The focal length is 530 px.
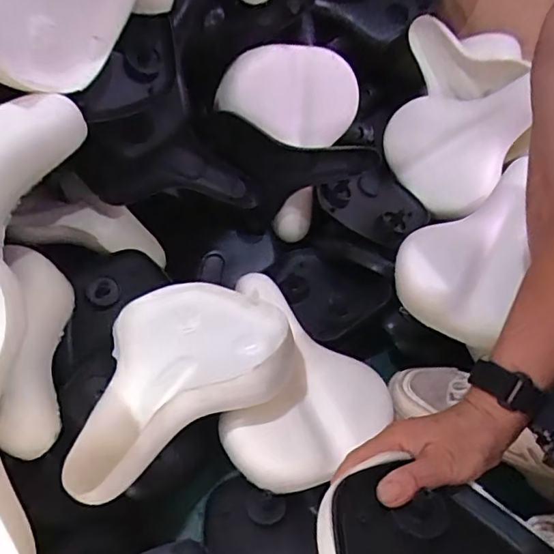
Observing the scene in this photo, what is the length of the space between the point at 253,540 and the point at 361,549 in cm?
21.0

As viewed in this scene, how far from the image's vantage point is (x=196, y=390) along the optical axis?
0.480 metres

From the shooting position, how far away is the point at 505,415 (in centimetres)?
39.3

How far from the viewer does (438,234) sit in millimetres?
631

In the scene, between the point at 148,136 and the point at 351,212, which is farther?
the point at 351,212

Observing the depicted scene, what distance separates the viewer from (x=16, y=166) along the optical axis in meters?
0.467

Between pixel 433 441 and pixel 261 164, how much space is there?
0.420 m

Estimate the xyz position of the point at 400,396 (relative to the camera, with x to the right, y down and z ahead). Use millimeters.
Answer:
(139, 134, 595)

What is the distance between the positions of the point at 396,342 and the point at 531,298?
24.7cm

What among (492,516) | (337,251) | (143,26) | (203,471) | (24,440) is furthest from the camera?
(337,251)

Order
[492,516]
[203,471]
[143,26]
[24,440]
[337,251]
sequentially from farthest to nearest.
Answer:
[337,251] → [203,471] → [143,26] → [24,440] → [492,516]

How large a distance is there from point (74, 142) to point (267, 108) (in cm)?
24.9

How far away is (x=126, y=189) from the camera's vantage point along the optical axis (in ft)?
2.192

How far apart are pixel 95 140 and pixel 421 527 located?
1.641ft

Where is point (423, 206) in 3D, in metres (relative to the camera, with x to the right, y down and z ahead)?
(0.202, -0.097, 0.730)

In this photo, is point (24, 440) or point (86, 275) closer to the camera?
point (24, 440)

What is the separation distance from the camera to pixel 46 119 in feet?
1.551

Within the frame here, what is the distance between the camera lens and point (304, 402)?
0.556 meters

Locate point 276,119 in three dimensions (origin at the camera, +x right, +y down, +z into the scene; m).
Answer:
(0.000, -0.196, 0.656)

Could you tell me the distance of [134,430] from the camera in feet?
1.572

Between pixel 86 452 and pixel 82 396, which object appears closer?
pixel 86 452

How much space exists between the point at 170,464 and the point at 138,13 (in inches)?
18.64

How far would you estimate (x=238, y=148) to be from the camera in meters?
0.665
